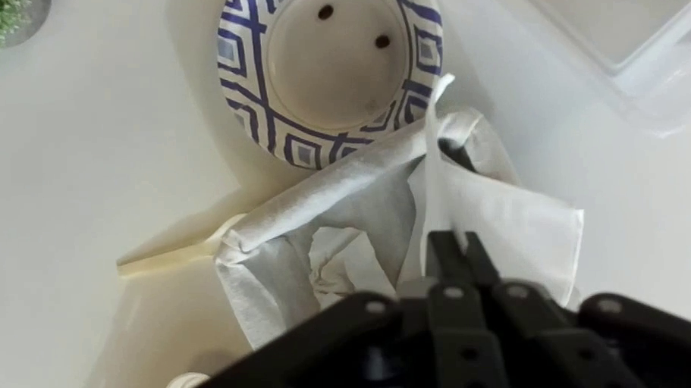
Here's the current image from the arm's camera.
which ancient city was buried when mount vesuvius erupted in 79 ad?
pompeii was buried, along with nearby towns like herculaneum.
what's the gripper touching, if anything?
seems to be a thin white sheet, like tissue or a napkin
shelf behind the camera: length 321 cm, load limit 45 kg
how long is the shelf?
321 cm
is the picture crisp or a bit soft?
a bit soft and blurry
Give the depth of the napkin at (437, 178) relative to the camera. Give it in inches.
approx. 8.3 inches
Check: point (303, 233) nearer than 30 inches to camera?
yes
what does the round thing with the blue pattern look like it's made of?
it looks like paper or thin cardboard.
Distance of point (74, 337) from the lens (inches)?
approx. 19.1 inches
